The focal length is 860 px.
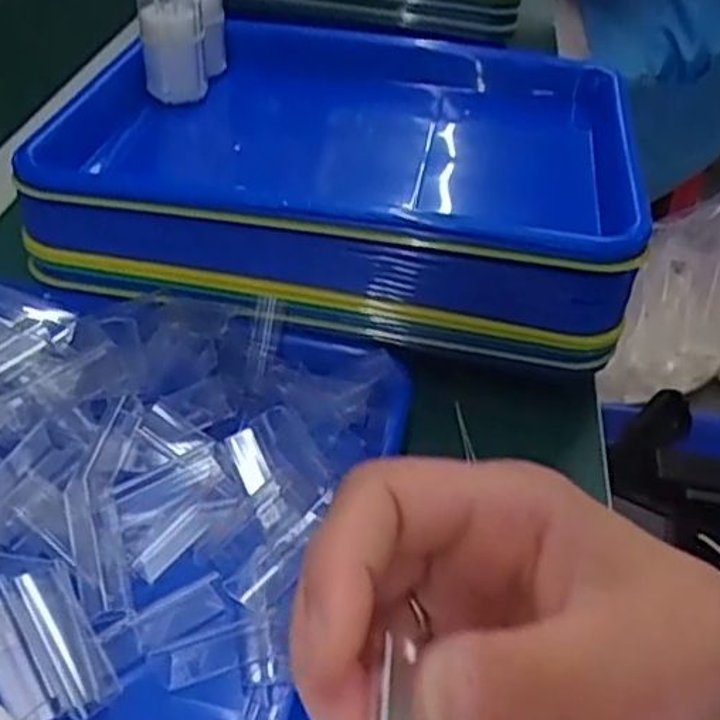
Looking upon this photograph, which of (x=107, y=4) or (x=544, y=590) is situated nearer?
(x=544, y=590)

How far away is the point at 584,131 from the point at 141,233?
1.027ft

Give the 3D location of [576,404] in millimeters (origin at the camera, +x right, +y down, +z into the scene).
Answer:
(127, 26, 502)

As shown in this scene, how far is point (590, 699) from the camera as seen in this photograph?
17.4 centimetres

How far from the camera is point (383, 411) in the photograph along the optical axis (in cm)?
44.1

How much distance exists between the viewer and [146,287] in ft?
1.543

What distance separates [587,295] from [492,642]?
0.282 m

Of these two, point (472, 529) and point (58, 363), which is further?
point (58, 363)

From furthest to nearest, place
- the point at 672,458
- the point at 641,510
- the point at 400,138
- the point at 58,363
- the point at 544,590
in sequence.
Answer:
the point at 672,458
the point at 641,510
the point at 400,138
the point at 58,363
the point at 544,590

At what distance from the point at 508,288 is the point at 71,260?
234 mm

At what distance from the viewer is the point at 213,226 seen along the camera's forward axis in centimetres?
43.8

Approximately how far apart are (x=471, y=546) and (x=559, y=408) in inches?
12.71

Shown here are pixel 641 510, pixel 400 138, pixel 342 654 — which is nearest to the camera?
pixel 342 654

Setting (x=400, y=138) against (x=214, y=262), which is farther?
(x=400, y=138)

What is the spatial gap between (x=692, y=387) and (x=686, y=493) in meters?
0.992

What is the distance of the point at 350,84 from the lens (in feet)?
1.981

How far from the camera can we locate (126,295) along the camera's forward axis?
475 mm

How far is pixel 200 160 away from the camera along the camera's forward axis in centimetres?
60.4

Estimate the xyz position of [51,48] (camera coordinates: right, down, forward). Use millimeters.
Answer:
(-229, -231, 647)

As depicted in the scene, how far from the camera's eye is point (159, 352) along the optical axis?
44.0cm

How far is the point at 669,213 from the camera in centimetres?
153.8

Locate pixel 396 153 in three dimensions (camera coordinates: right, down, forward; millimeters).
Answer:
(23, -133, 555)

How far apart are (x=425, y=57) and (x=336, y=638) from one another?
51.1 centimetres
